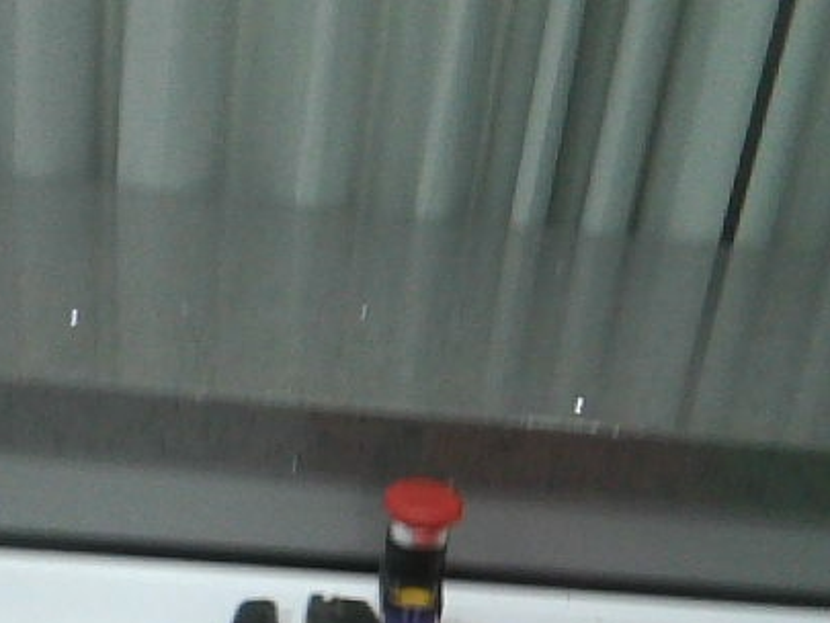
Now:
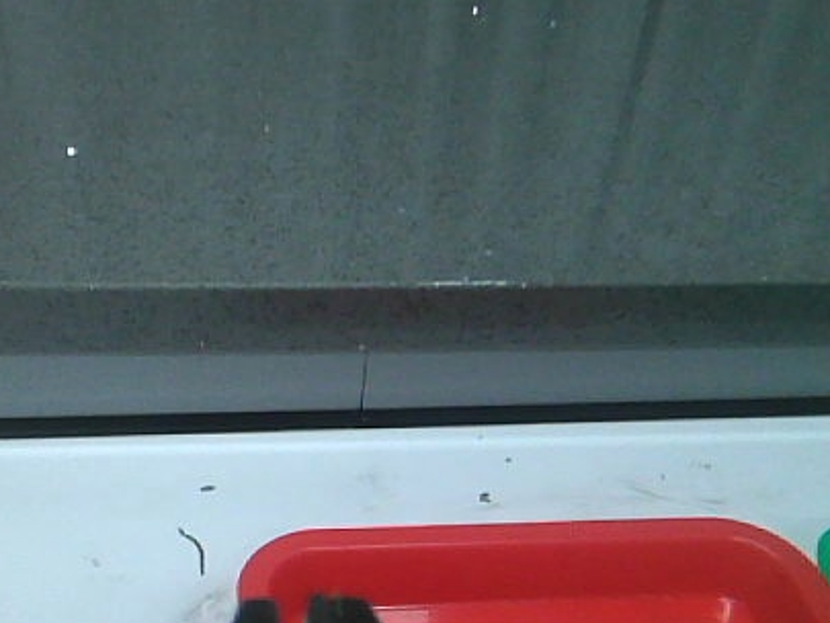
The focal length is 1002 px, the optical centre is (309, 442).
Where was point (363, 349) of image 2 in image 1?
[453, 489]
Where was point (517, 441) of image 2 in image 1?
[607, 605]
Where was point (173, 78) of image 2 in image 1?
[274, 269]
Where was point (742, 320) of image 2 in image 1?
out of view
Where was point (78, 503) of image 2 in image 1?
[153, 614]
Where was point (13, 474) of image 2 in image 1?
[89, 584]
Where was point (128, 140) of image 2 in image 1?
[232, 305]
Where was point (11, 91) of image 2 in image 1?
[127, 265]
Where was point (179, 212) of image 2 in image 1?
[279, 355]
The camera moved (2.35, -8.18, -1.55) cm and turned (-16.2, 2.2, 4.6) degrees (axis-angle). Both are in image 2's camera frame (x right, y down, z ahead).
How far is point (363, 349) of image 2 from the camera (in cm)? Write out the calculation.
Same point in image 1: (453, 489)
Lens distortion: small
With the camera's turn undone = (453, 489) rotated by (16.2, -2.2, -4.6) degrees = (409, 191)
Parallax in y = 191 − 349 = -158 px
Pixels from centre = 191 − 442 = -251 px
Depth = (focal length × move down − pixels from centre × move ahead) / parallax = (1002 × (-8.18) − (-251) × (-1.55)) / (-158) = (-8196.36 − 389.05) / (-158) = -8585.41 / (-158) = 54.3 cm
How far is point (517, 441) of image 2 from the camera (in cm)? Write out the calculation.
Same point in image 1: (607, 605)
Lens distortion: small
With the camera's turn undone = (607, 605) rotated by (16.2, -2.2, -4.6) degrees = (565, 297)
Parallax in y = 297 − 441 = -144 px
Pixels from centre = 297 − 442 = -145 px
Depth = (focal length × move down − pixels from centre × move ahead) / parallax = (1002 × (-8.18) − (-145) × (-1.55)) / (-144) = (-8196.36 − 224.75) / (-144) = -8421.11 / (-144) = 58.5 cm
